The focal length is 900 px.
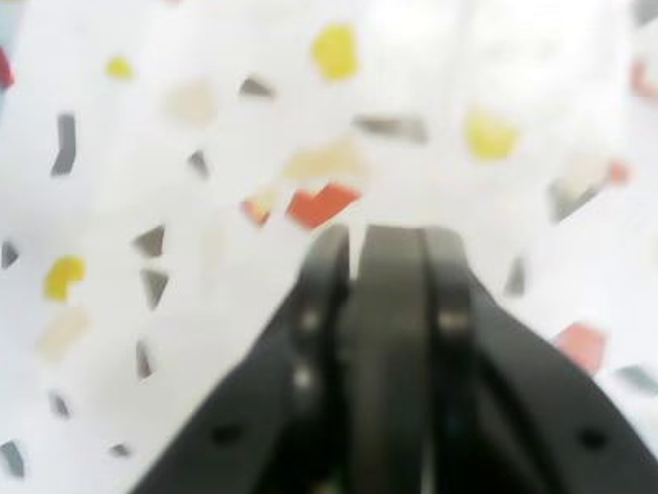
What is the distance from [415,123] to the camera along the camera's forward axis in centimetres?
19.6

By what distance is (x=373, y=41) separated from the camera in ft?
0.65

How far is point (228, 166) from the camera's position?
0.679 feet

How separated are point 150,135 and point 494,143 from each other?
0.08m

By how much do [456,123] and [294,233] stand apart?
0.04 m

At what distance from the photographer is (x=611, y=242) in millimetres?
186

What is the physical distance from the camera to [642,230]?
0.18m

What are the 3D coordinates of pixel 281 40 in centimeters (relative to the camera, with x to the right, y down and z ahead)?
(-0.9, -4.3, 20.3)

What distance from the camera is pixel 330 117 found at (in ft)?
0.66

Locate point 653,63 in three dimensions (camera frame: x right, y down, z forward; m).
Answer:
(0.066, -0.037, 0.183)

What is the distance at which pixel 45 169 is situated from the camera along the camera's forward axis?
0.22 m

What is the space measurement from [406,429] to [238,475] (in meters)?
0.02

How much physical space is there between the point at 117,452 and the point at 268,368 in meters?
0.13

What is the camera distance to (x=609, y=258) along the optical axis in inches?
7.34

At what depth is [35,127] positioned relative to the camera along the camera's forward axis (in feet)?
0.71

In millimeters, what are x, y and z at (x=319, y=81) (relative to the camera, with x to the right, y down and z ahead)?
(-1, -35, 201)

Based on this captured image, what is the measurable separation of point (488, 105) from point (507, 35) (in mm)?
14
